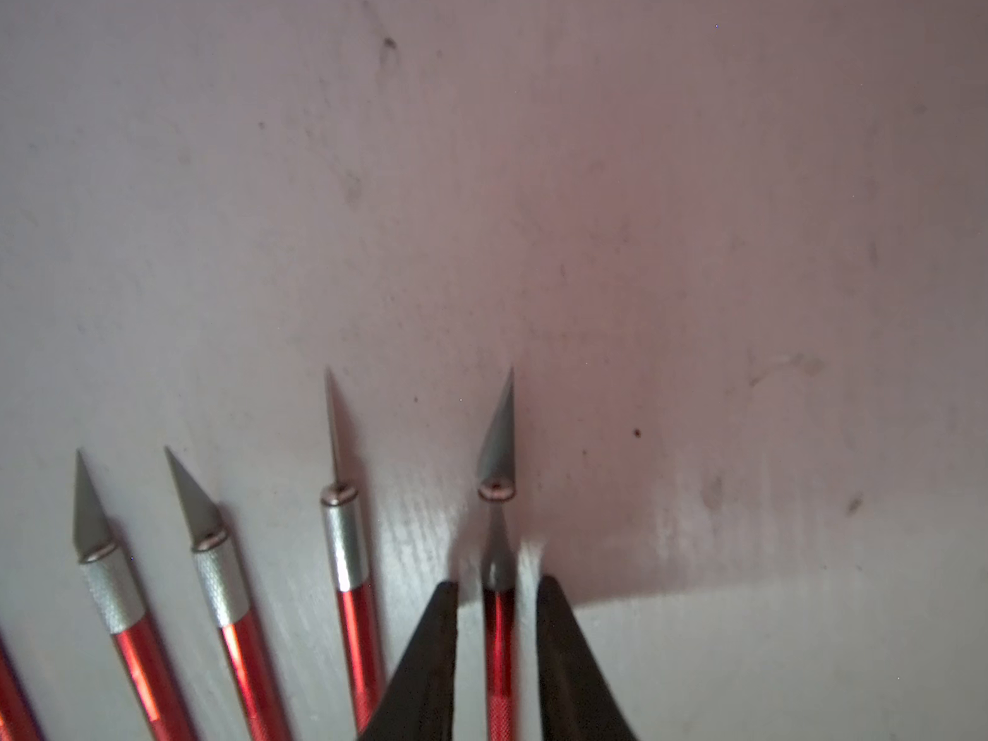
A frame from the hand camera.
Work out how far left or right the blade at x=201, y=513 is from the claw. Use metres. left: 0.072
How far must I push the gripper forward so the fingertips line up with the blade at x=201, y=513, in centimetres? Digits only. 1.3
